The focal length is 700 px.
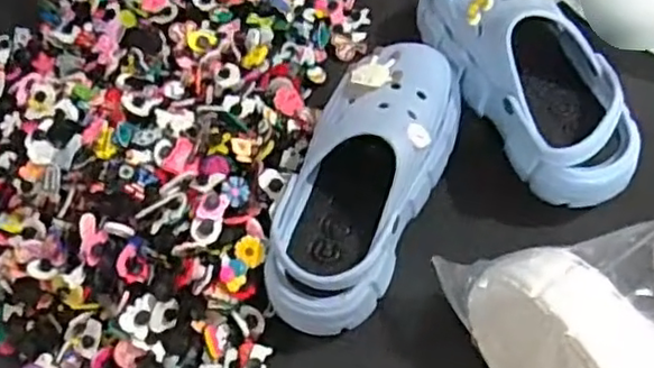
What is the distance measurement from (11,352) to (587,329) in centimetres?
46.1

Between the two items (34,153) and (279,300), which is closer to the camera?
(279,300)

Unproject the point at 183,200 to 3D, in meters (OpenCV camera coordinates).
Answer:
(-0.115, 0.013, 0.558)

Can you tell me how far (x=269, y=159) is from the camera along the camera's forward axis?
609 millimetres

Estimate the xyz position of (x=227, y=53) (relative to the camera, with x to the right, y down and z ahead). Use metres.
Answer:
(-0.096, -0.126, 0.670)

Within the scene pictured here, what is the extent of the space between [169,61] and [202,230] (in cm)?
20.9

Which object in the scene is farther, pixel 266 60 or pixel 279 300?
pixel 266 60

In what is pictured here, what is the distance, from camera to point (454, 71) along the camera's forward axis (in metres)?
0.642

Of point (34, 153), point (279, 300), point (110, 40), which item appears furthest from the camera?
point (110, 40)

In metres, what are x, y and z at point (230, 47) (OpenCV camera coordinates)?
(-0.093, -0.132, 0.673)

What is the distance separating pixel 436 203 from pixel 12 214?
1.221ft

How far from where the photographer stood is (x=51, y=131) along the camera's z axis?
624 mm

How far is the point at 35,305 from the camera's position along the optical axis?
0.590 metres

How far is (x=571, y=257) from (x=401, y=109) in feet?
0.576

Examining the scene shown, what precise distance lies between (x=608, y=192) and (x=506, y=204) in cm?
9.4

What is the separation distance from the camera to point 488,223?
2.030 feet

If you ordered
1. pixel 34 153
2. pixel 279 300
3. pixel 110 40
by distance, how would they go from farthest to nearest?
pixel 110 40, pixel 34 153, pixel 279 300

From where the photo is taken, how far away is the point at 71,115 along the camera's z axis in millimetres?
636

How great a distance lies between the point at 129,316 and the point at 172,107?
187 mm

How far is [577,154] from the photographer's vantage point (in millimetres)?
562

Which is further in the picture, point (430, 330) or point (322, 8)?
point (322, 8)

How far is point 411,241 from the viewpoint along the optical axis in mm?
586

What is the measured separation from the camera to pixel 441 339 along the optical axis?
1.818ft
